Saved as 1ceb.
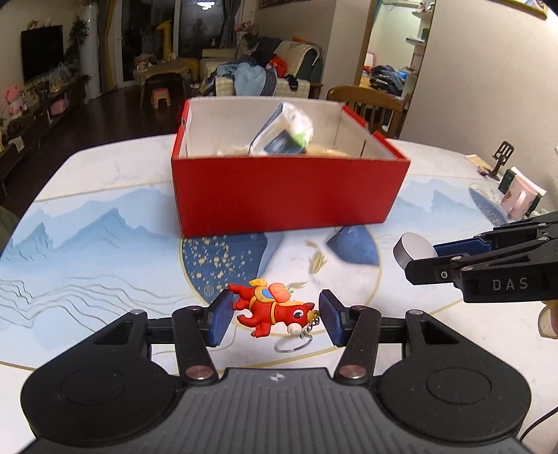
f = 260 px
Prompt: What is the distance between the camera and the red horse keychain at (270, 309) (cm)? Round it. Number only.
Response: 14

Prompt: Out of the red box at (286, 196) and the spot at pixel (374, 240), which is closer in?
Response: red box at (286, 196)

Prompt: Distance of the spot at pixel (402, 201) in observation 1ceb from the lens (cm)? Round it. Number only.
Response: 42

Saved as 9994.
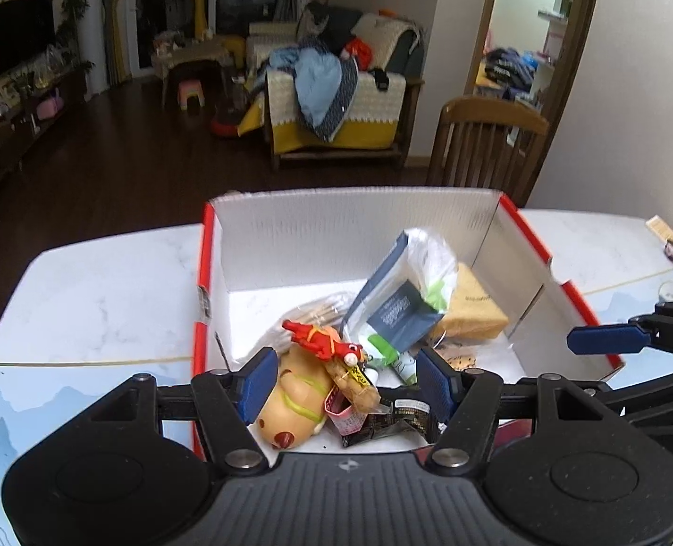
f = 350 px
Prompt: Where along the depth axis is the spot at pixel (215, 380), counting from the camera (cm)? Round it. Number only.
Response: 9

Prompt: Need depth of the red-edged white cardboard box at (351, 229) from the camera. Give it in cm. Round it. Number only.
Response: 32

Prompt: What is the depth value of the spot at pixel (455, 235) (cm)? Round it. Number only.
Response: 35

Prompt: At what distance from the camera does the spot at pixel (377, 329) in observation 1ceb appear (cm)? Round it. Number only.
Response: 8

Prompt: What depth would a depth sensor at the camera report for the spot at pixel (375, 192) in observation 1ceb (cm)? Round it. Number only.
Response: 31

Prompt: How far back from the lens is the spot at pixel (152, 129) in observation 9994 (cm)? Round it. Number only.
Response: 227

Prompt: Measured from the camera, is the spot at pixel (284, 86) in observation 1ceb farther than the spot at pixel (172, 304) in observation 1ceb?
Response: yes

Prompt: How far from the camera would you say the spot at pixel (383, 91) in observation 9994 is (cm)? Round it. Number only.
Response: 159

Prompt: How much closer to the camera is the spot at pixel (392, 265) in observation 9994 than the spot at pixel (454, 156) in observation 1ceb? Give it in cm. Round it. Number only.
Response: 42

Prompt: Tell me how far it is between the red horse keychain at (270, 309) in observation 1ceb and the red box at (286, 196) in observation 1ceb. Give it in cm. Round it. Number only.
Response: 16

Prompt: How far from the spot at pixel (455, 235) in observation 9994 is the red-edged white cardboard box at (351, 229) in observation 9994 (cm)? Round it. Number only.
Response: 11

